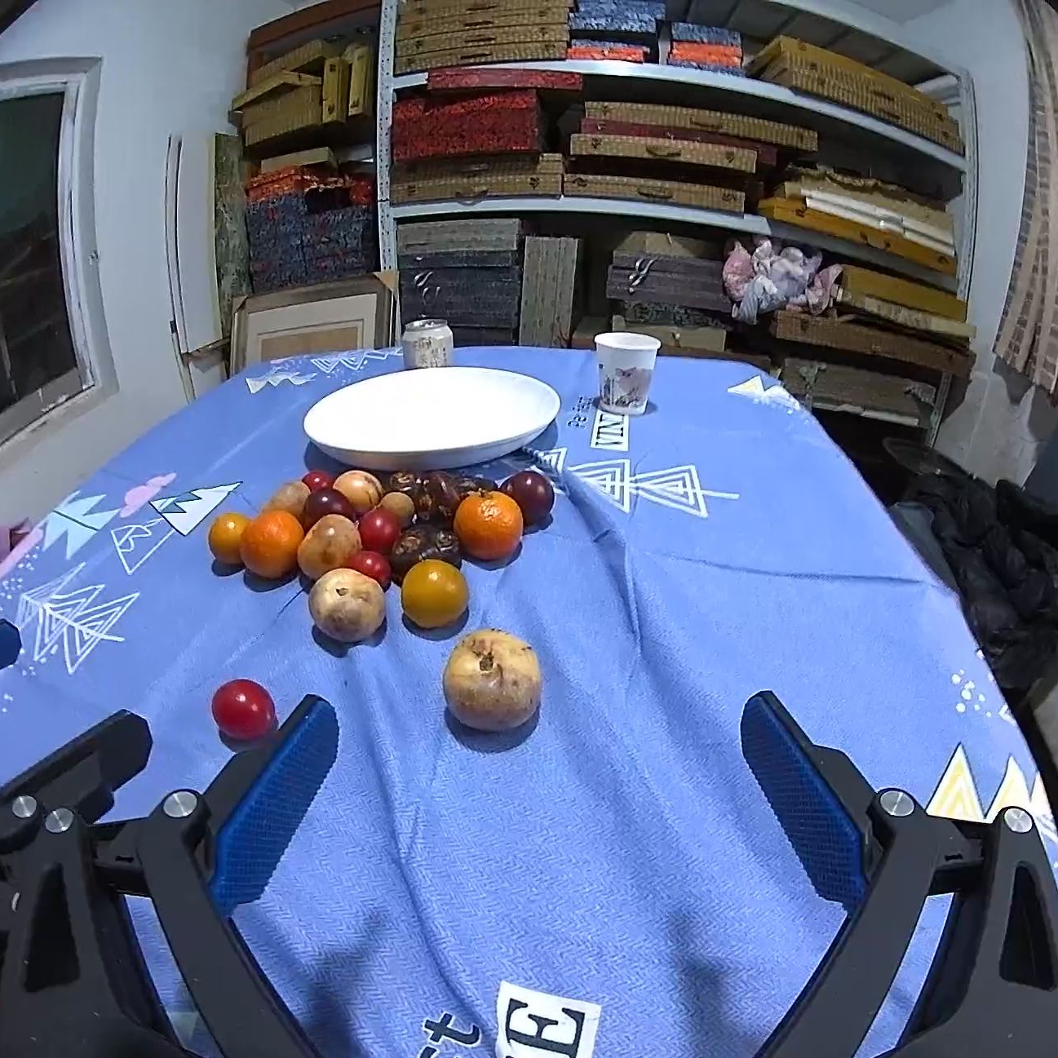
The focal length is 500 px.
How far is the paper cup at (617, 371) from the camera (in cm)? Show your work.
Actual size: about 5.8 cm
Endpoints: (599, 368), (651, 377)
Size in the image = sqrt((651 - 599)^2 + (377 - 368)^2) = 53 px
Distance from the camera = focal length * actual size / size in the image = 500 * 5.8 / 53 = 54.7 cm
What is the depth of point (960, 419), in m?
1.246
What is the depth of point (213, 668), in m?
0.243
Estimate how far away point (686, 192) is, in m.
1.120
